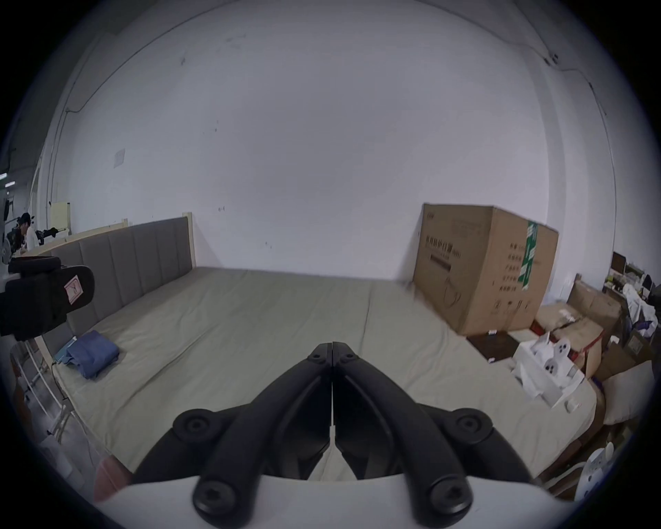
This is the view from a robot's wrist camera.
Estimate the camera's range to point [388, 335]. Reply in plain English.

I'd say 63.5 cm.

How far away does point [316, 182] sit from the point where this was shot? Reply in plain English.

106.1 cm, roughly.

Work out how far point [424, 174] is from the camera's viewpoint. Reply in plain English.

That's 101.4 cm.

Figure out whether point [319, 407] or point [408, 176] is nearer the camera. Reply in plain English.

Point [319, 407], I think.

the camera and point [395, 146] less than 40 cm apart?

Nope.

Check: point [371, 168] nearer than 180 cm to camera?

Yep.

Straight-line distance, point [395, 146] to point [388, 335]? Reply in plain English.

Around 101.6 cm.

